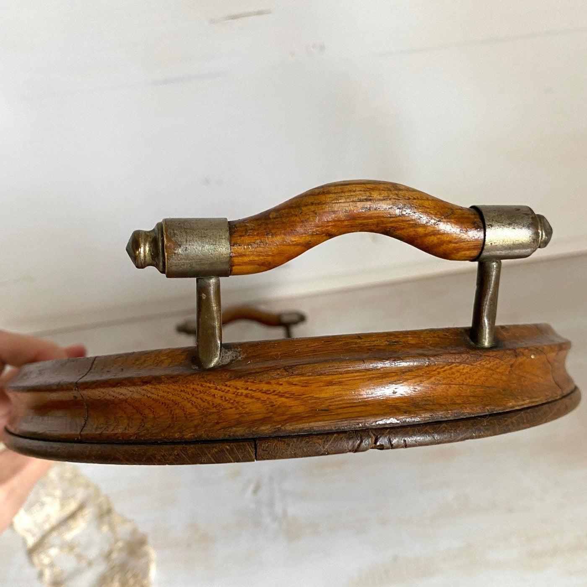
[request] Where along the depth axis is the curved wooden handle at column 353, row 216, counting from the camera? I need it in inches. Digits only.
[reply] 10.6
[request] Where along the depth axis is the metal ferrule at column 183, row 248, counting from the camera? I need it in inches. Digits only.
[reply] 10.4
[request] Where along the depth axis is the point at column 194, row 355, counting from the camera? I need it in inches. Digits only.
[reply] 11.0
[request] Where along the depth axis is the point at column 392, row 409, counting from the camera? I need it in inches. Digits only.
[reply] 10.6
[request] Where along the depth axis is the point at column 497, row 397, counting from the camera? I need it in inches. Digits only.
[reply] 10.9
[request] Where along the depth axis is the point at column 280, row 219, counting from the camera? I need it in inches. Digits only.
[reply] 10.7
